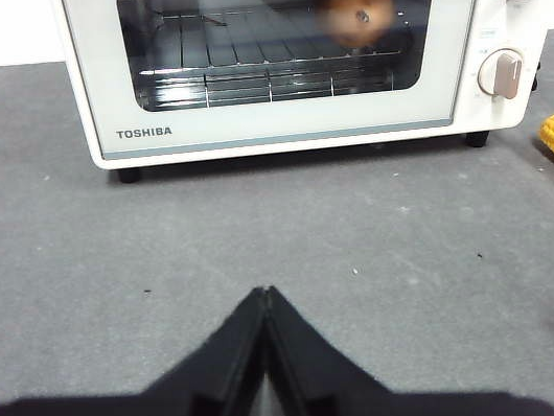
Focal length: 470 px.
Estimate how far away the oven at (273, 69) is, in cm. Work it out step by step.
Actual size ≈ 35.9 cm
Opposite edges: (68, 69), (538, 69)
Apparent size = 538 - 68 = 470 px
Distance = focal length * actual size / apparent size = 470 * 35.9 / 470 = 35.9 cm
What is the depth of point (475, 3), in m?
0.348
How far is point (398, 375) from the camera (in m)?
0.241
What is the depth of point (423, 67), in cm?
37.2
